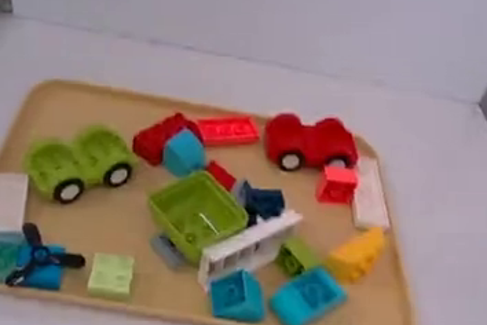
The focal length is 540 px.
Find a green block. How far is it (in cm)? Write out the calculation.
Position in the image: (112, 270)
Edge pixels: (107, 297), (114, 255)
Size in pixels = sqrt((114 - 107)^2 + (297 - 255)^2) = 43 px
True size: about 3.4 cm
Distance from the camera = focal length * true size / size in pixels = 540 * 3.4 / 43 = 42.7 cm
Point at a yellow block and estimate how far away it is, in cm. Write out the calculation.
Position in the image: (350, 263)
Edge pixels: (349, 241), (369, 271)
Size in pixels = sqrt((369 - 349)^2 + (271 - 241)^2) = 36 px
True size: about 3.2 cm
Distance from the camera = focal length * true size / size in pixels = 540 * 3.2 / 36 = 48.0 cm
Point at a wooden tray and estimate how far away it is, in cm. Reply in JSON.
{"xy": [107, 222], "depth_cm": 47.4}
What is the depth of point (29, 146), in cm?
52.3
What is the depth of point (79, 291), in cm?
42.1
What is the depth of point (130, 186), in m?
0.509
